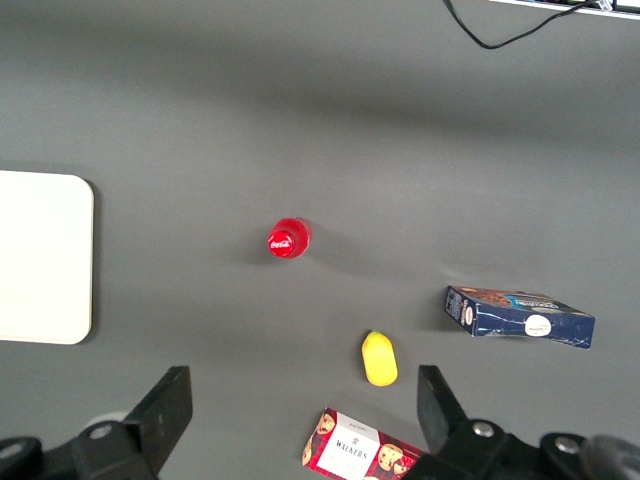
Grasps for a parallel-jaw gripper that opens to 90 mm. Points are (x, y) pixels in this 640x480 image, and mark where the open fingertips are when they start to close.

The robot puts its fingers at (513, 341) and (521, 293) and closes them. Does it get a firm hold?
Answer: Yes

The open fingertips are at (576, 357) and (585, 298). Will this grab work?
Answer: No

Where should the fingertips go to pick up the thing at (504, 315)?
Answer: [[521, 338], [527, 297]]

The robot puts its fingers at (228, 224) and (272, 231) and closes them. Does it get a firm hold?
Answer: No

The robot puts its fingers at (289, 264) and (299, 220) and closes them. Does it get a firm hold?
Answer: Yes

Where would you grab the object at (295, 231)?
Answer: [[280, 266], [295, 216]]

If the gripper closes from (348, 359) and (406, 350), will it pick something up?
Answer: Yes

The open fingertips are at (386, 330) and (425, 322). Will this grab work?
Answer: No

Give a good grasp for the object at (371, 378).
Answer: [[356, 360], [399, 353]]

